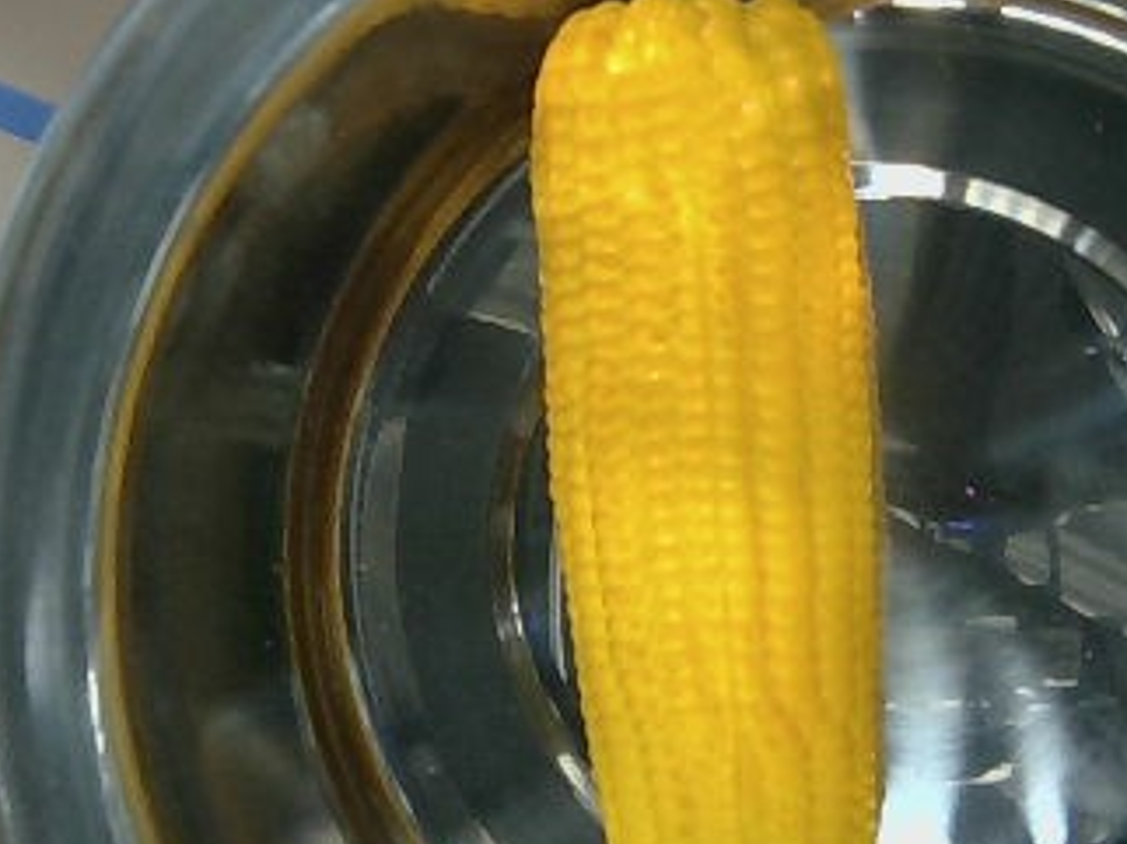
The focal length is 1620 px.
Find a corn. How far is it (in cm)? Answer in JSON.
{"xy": [708, 334], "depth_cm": 23.6}
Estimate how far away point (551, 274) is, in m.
0.254
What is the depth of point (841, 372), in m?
0.240
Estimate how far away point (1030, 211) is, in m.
0.273
